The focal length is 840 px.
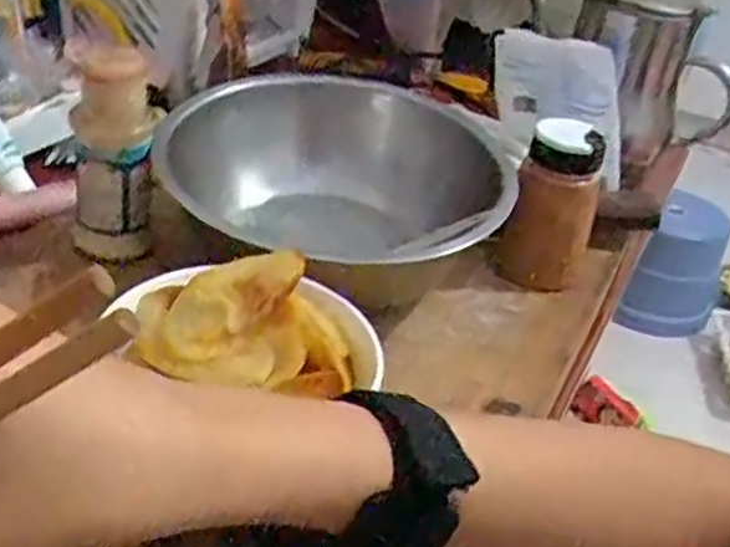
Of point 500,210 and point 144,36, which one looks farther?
point 144,36

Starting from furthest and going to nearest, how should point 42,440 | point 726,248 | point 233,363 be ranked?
point 726,248
point 233,363
point 42,440

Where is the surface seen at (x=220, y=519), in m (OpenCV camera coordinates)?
(-0.041, 0.070, 0.239)

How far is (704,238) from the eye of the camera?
1880 millimetres

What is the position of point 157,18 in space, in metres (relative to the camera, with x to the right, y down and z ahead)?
(-0.191, -0.235, 0.760)

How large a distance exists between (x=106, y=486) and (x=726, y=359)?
1807 millimetres

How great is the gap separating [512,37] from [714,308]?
143.3cm

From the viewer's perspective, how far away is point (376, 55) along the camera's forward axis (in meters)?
0.971

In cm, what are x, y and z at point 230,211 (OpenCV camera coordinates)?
(-9.1, -4.2, 56.6)

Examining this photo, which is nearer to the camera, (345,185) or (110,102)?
(110,102)

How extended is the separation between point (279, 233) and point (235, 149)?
67 mm

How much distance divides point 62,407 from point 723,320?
1904 mm

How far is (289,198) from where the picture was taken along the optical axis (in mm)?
583

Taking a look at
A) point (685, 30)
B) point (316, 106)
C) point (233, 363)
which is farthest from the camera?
point (685, 30)

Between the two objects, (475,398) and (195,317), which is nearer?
(195,317)

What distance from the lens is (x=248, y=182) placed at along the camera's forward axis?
570 millimetres

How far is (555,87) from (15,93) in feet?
1.453

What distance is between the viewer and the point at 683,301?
1910 mm

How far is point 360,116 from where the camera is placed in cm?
58.1

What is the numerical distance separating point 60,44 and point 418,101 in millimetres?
369

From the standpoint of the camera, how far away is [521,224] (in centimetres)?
55.6

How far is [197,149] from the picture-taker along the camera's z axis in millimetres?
541

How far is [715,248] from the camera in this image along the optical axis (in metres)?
1.917
